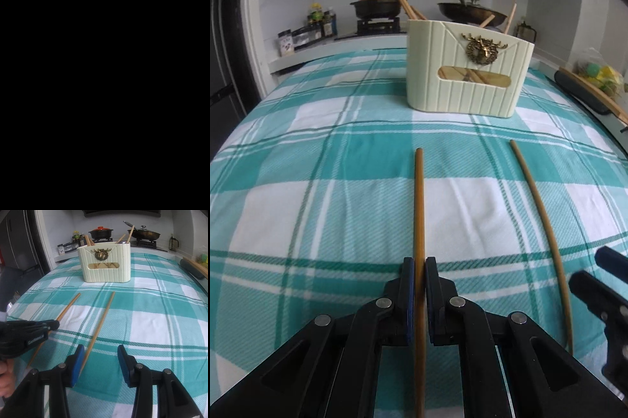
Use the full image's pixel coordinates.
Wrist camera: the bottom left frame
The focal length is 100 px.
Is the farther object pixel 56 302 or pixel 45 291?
pixel 45 291

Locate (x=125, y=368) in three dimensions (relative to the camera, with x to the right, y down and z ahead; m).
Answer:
(0.020, 0.050, 0.081)

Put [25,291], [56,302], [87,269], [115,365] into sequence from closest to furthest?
[115,365], [56,302], [87,269], [25,291]

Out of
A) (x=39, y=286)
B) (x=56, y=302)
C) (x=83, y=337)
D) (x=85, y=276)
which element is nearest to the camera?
(x=83, y=337)

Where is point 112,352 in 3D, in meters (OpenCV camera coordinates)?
(0.013, 0.059, 0.143)

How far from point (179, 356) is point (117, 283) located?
0.832ft

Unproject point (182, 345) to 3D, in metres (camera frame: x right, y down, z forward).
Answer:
(0.145, 0.053, 0.129)

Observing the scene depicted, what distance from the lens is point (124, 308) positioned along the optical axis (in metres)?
0.211

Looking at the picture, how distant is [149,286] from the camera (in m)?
0.268

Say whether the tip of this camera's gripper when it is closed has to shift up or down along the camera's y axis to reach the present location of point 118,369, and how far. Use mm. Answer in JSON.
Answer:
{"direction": "down", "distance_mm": 33}

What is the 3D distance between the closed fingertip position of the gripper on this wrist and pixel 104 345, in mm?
27

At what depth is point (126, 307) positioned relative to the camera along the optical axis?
211mm

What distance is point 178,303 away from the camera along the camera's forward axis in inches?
8.04

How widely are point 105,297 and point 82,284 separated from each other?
11.8cm

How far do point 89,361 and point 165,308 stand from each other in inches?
7.68

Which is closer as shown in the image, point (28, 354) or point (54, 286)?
point (28, 354)

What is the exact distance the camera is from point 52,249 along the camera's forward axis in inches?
26.63

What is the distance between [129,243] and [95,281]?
0.534 ft

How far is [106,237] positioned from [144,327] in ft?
3.201

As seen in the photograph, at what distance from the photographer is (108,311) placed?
0.685 feet

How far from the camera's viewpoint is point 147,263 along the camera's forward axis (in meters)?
0.439

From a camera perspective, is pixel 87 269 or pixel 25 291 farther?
pixel 25 291

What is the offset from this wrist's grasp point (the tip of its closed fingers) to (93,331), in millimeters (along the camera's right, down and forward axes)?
(-15, -13, 48)

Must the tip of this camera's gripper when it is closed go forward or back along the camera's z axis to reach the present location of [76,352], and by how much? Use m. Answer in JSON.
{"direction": "back", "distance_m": 0.029}

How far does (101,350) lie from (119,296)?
14.7 centimetres

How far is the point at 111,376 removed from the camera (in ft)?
0.381

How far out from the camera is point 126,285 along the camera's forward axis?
0.929 feet
